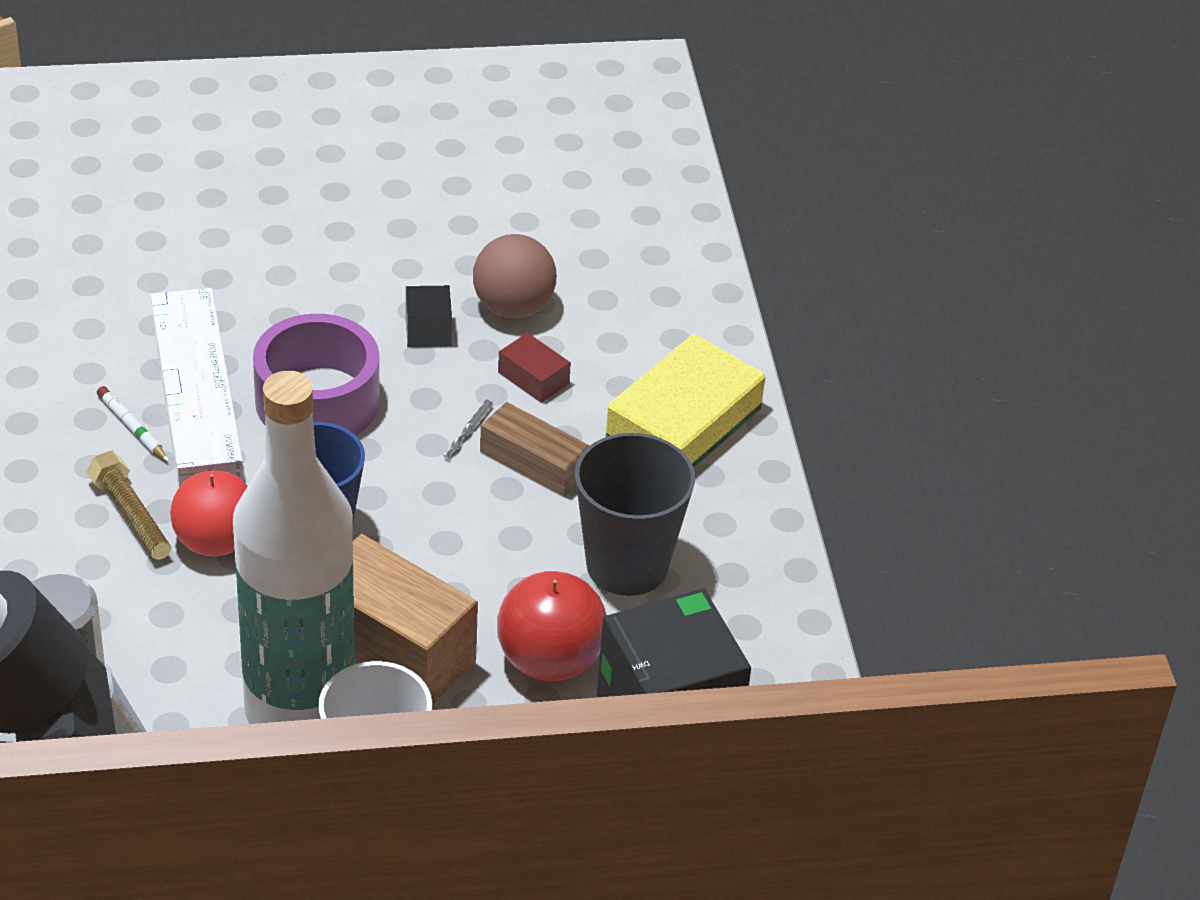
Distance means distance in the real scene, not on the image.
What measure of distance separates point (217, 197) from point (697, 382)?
0.46 m

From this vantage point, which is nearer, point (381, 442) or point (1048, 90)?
point (381, 442)

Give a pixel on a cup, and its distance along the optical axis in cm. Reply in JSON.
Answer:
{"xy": [633, 490], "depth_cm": 196.4}

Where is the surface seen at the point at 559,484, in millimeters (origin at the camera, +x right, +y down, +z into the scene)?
(-30, 26, 2012)

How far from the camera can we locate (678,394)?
2051 millimetres

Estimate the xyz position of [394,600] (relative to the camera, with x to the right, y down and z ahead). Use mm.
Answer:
(-140, 103, 1848)

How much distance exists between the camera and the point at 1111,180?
11.843ft

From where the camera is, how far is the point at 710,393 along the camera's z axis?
2054 millimetres

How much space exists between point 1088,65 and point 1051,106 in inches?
4.60

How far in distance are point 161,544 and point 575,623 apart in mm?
314

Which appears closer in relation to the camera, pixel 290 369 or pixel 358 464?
pixel 358 464

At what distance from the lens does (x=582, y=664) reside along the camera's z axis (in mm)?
1861

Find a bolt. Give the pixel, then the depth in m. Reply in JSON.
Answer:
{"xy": [115, 482], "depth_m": 1.979}

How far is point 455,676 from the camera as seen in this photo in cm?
187.9

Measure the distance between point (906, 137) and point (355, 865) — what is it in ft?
8.15

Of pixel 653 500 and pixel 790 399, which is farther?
pixel 790 399

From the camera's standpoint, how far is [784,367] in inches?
130.49

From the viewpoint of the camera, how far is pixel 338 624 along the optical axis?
5.806ft

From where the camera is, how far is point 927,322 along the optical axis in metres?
3.39
